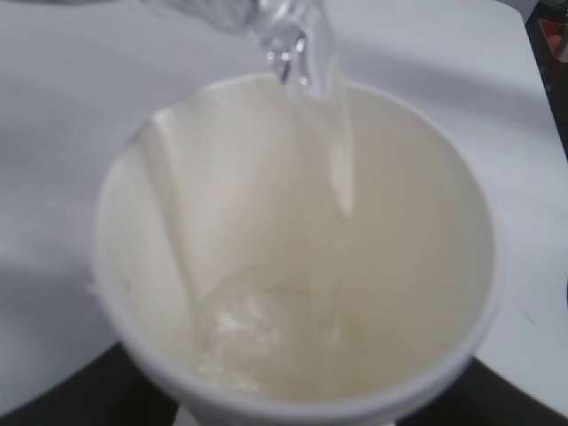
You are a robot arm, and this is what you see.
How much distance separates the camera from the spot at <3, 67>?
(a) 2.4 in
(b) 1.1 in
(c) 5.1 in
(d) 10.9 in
(d) 10.9 in

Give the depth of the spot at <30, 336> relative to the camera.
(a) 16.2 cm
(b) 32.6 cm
(a) 16.2 cm

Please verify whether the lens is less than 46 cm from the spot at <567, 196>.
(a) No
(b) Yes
(b) Yes

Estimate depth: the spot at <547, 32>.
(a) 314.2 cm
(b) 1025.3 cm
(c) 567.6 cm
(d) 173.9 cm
(d) 173.9 cm

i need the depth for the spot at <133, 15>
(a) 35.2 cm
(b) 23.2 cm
(a) 35.2 cm

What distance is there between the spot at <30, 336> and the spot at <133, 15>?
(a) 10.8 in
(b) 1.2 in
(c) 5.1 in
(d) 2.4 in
(a) 10.8 in

